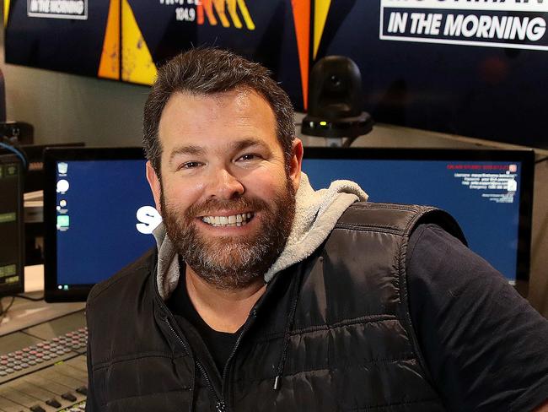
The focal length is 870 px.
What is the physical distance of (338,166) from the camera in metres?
2.21

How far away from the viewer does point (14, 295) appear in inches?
98.4

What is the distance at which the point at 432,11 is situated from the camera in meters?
2.69

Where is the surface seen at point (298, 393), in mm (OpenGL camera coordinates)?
(37, -281, -1306)

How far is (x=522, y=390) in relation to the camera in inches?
44.1

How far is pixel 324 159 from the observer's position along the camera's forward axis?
7.23 feet

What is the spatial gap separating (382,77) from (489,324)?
1.83 meters

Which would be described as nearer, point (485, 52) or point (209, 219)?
point (209, 219)

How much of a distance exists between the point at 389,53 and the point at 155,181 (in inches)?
61.0

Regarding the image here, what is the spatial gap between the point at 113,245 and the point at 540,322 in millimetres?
1335

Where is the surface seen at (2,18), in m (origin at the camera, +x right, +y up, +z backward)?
(-1.68, 1.16, -5.38)

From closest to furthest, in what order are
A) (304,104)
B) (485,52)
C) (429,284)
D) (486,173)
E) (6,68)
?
(429,284)
(486,173)
(485,52)
(304,104)
(6,68)

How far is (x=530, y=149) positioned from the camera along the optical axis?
7.09ft

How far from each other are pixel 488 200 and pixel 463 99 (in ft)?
1.86

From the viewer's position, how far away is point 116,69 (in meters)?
4.28

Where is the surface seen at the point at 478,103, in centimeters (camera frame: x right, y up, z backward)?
(62, 31, -261)

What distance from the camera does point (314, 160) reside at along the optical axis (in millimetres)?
2205

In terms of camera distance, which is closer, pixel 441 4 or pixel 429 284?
pixel 429 284

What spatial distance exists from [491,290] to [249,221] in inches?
15.2

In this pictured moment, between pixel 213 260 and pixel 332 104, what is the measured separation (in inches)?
48.9

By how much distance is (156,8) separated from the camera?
4031 mm

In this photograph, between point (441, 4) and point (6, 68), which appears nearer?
point (441, 4)

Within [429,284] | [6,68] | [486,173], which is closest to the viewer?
[429,284]
